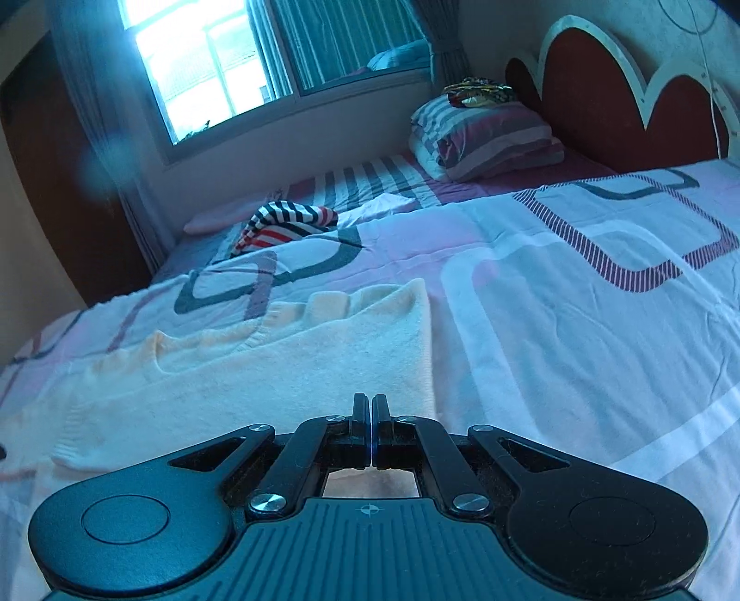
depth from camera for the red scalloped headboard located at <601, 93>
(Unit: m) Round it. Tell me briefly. Close to 0.8 metres.
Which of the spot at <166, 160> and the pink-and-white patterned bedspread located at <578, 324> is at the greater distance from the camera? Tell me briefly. The spot at <166, 160>, I'd say.
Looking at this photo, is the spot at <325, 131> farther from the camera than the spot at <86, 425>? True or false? True
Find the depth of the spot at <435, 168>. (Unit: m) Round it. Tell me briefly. 1.2 metres.
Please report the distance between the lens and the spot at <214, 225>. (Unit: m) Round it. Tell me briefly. Maybe 1.5 metres.
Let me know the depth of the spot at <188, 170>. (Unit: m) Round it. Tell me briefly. 1.6 metres, roughly.
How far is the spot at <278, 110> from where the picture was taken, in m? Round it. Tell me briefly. I'd estimate 1.6 metres.
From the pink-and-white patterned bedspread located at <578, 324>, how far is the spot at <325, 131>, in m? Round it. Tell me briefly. About 1.8 metres apart.
